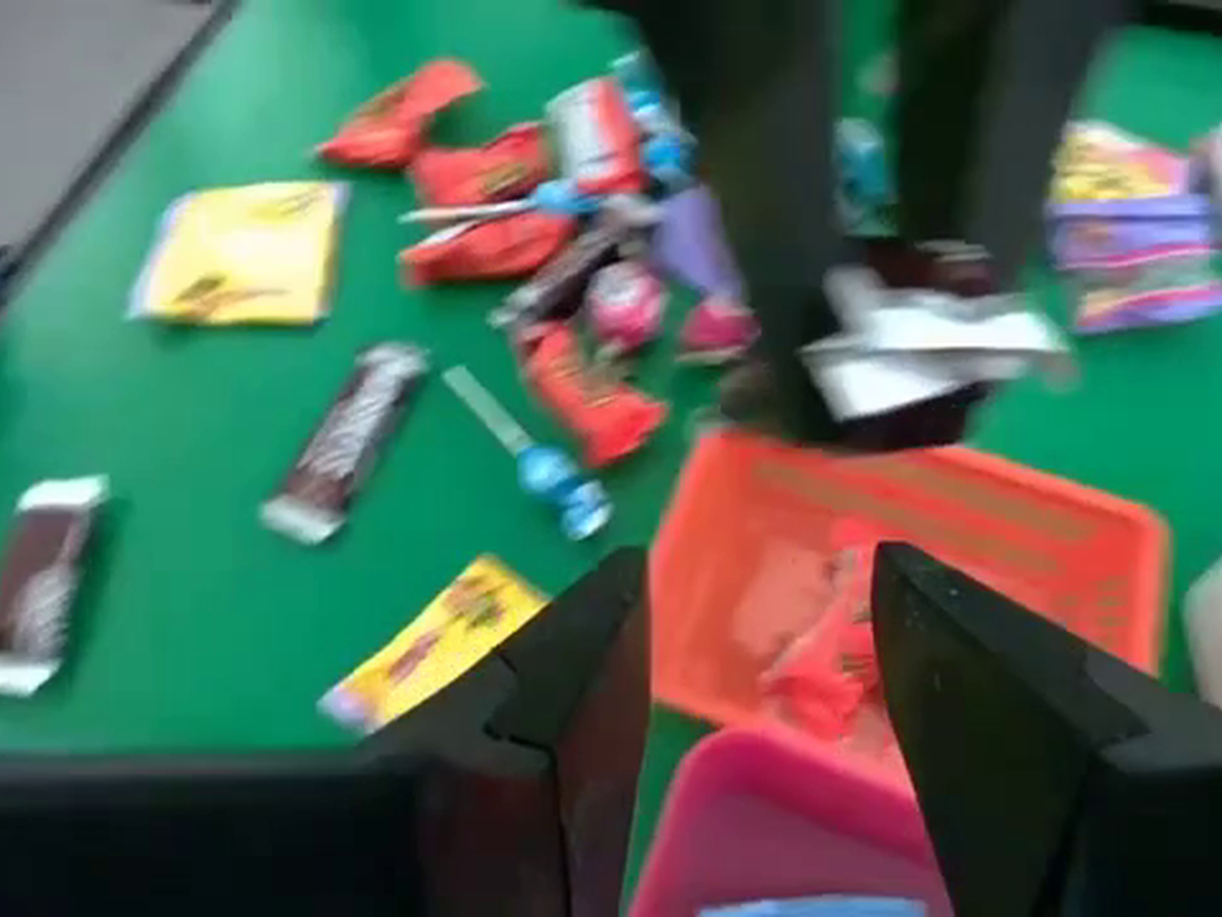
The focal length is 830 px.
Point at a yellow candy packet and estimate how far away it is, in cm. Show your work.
Location: (240, 258)
Edge pixels: (151, 253), (334, 253)
Apparent span = 334 − 151 = 183 px
True span ≈ 8.4 cm
Distance = focal length × true span ÷ apparent span = 830 × 8.4 ÷ 183 = 38.1 cm
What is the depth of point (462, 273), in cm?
36.9
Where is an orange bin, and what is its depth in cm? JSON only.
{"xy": [1062, 543], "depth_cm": 28.7}
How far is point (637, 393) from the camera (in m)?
0.348
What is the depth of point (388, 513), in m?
0.323
